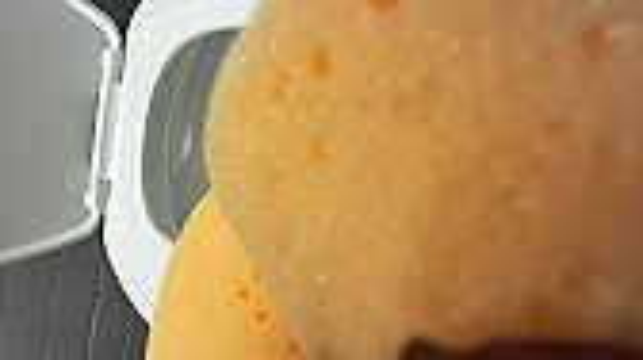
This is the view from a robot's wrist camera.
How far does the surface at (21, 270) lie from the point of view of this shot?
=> About 71.7 cm
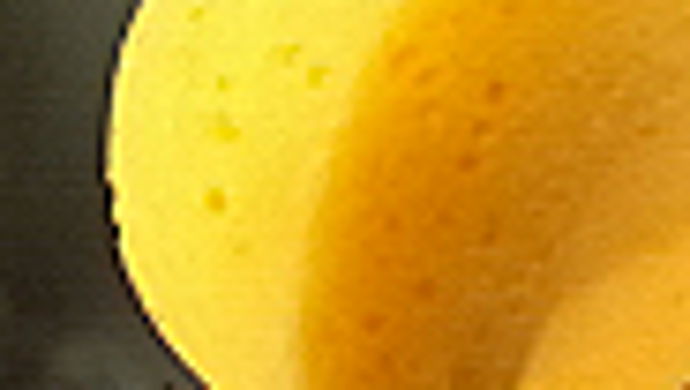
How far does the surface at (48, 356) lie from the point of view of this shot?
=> About 24.0 cm
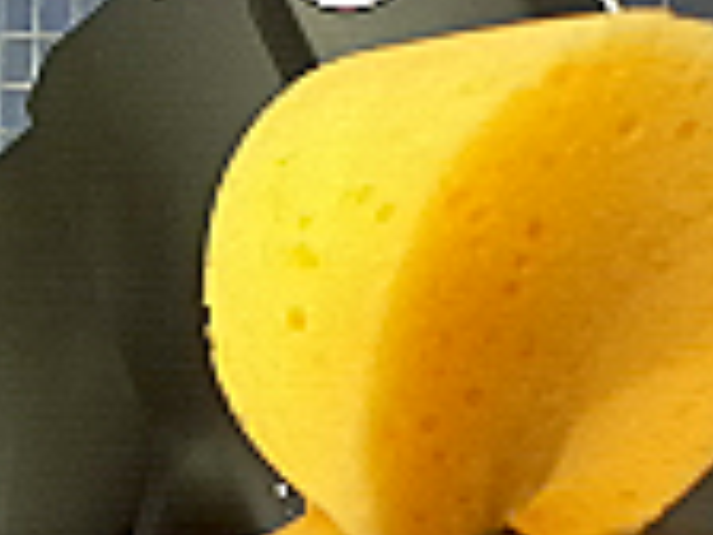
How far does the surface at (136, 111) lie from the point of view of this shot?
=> About 24.1 cm
